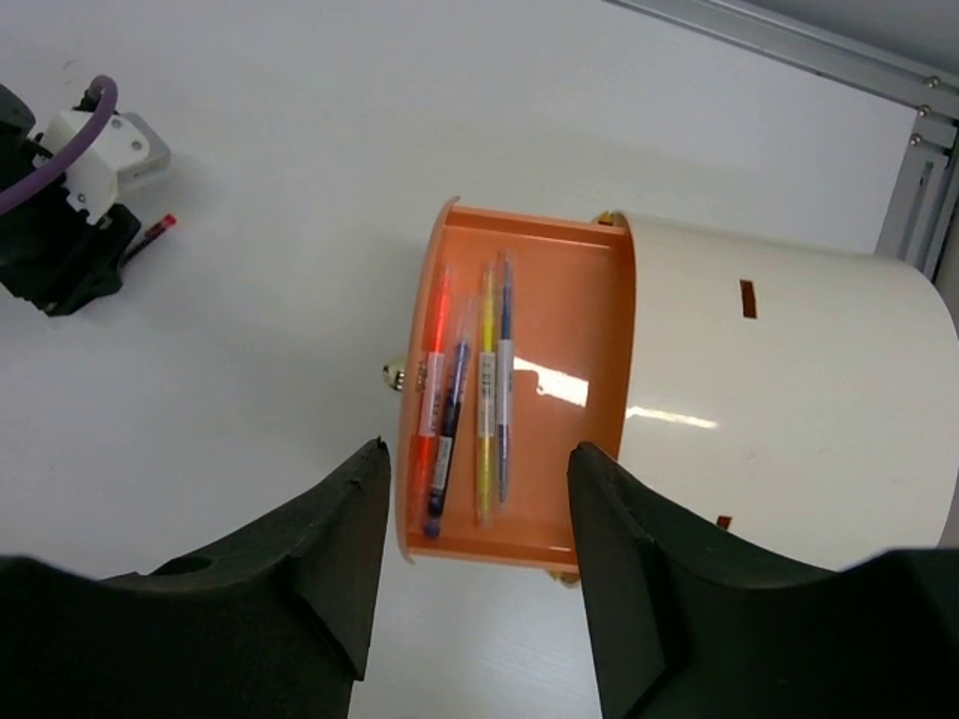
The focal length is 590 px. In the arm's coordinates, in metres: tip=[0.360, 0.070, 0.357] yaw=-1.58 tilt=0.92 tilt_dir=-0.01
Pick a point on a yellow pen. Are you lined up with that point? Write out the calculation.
Yellow pen: pixel (487, 292)
Going straight down, the gripper lands at: (480, 425)
Offset right in the image ≈ 0.004 m
Offset up in the image ≈ 0.077 m
Image right, in the arm's axes = (cos(yaw), sin(yaw)) = (cos(-1.58), sin(-1.58)) = (-0.009, -1.000)
Image up, in the arm's axes = (-sin(yaw), cos(yaw)) = (1.000, -0.009)
Move = offset right × image right + offset up × image up = 0.004 × (-0.009, -1.000) + 0.077 × (1.000, -0.009) = (0.077, -0.005) m
Target = tip + move = (0.360, 0.070) + (0.077, -0.005) = (0.437, 0.065) m
Distance to move = √(0.077² + (-0.005)²) = 0.077 m
Lined up (within 0.02 m)? 0.077 ≥ 0.02, so no
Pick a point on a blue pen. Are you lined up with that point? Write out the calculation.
Blue pen: pixel (460, 352)
Going straight down, the gripper lands at: (480, 425)
Offset right in the image ≈ -0.011 m
Offset up in the image ≈ 0.042 m
Image right, in the arm's axes = (cos(yaw), sin(yaw)) = (cos(-1.58), sin(-1.58)) = (-0.009, -1.000)
Image up, in the arm's axes = (-sin(yaw), cos(yaw)) = (1.000, -0.009)
Move = offset right × image right + offset up × image up = -0.011 × (-0.009, -1.000) + 0.042 × (1.000, -0.009) = (0.042, 0.011) m
Target = tip + move = (0.360, 0.070) + (0.042, 0.011) = (0.402, 0.081) m
Distance to move = √(0.042² + 0.011²) = 0.043 m
Lined up (within 0.02 m)? 0.043 ≥ 0.02, so no
